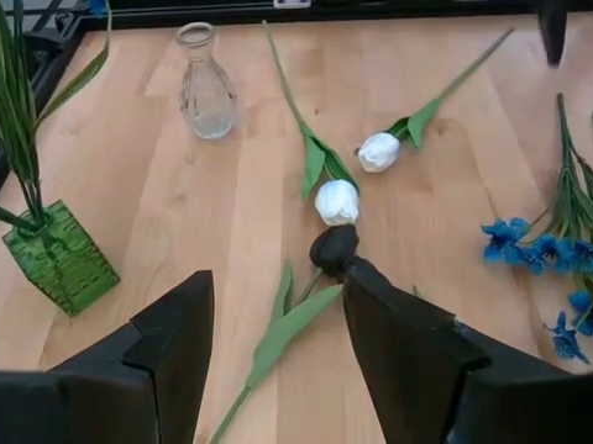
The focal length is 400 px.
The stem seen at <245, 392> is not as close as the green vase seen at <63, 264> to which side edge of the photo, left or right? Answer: left
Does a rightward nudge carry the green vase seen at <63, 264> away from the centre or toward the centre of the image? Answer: toward the centre
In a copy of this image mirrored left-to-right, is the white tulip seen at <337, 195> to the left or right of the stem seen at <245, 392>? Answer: left
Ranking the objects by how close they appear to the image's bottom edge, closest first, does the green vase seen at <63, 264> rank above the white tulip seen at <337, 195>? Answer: yes
